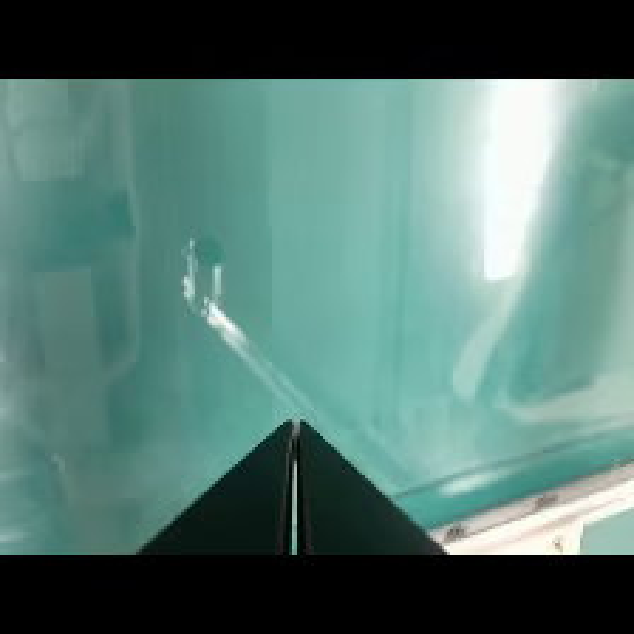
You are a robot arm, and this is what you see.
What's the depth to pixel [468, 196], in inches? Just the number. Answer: 13.5
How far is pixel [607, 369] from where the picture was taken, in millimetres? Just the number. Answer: 427
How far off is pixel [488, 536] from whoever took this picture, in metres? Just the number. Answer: 0.416
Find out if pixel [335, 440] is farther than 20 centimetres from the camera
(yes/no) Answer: Yes
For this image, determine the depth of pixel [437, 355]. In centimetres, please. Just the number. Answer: 37.1
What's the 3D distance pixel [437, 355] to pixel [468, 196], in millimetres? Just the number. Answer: 86
